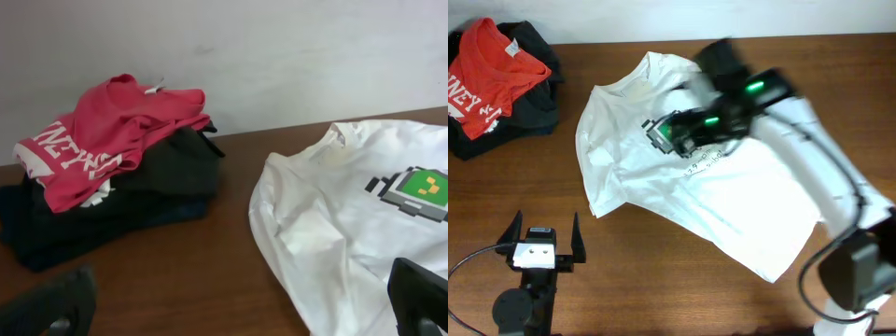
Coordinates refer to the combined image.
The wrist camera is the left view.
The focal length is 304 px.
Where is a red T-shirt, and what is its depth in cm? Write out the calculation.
Pixel: (105, 131)
Edges: (35, 177), (177, 89)
Size in the image = √((177 - 35)² + (177 - 89)²) = 167 px
True size ≈ 21.2 cm
Distance from the camera = focal length × true size / size in the image = 304 × 21.2 / 167 = 38.6 cm
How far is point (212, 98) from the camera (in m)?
0.60
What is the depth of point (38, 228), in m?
0.34
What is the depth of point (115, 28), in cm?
53.1
